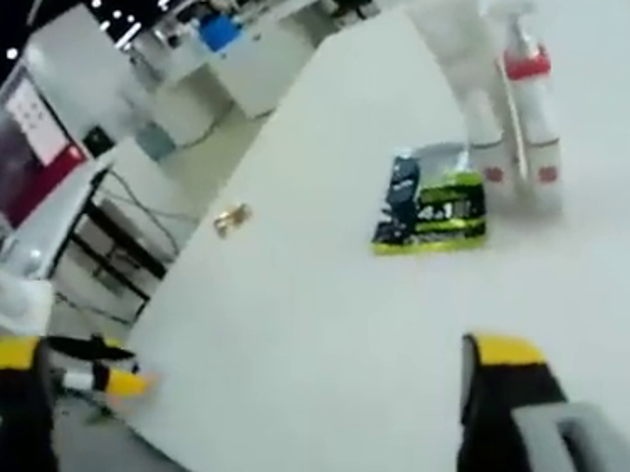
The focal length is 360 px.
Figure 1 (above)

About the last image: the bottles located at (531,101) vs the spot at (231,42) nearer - the bottles located at (531,101)
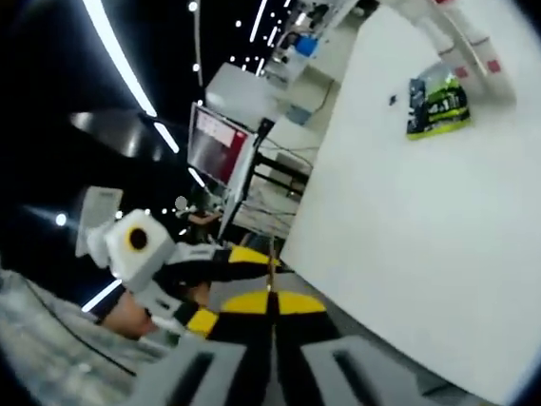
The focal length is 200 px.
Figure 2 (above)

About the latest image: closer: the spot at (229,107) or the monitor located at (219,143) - the monitor located at (219,143)
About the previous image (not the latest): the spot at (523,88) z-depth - 0.20m
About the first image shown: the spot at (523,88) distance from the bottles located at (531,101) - 0.01m
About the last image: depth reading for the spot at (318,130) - 2.95m
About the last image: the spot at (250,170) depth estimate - 0.53m
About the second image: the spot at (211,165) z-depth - 0.79m
